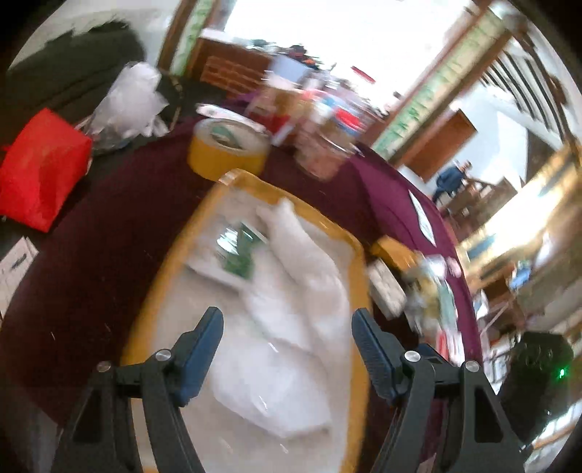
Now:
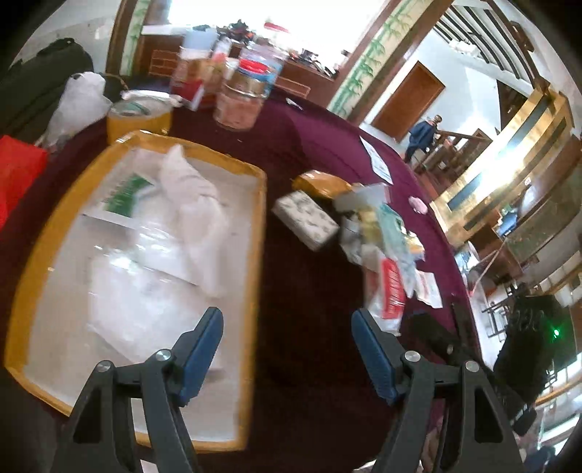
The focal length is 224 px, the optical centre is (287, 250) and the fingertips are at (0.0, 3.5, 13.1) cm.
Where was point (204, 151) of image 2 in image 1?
[309, 210]
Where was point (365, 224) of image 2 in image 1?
[427, 298]
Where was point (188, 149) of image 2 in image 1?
[296, 207]
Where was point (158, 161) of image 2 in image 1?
[266, 214]
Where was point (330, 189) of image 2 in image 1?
[401, 260]
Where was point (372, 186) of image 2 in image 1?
[434, 260]
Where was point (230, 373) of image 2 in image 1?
[337, 432]
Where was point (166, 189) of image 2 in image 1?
[280, 252]
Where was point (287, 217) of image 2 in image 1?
[374, 289]
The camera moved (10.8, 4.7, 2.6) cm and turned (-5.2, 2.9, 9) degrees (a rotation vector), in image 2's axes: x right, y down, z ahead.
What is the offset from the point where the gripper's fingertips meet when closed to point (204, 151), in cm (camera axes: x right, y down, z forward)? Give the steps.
Match in image 1: (309, 210)
Lens distortion: too large to triangulate
Depth by eye: about 24.5 cm
Right of the camera: about -10.2 cm
Down from the camera: about -12.3 cm
Offset = (right, down, depth) - fingertips = (-10.2, -12.3, 24.5) - (0.0, 3.5, 13.1) = (-10.2, -15.8, 11.4) cm
Would the fingertips close on that exact spot? no
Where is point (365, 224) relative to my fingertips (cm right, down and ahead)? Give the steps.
Match in image 1: (427, 298)
Lens distortion: too large to triangulate
Depth by eye: about 29.3 cm
Right of the camera: about 10.7 cm
Down from the camera: about -3.5 cm
Offset = (right, down, depth) - fingertips = (10.7, -3.5, 29.3) - (0.0, 3.5, 13.1) = (10.7, -7.0, 16.2) cm
Would the fingertips close on that exact spot? no
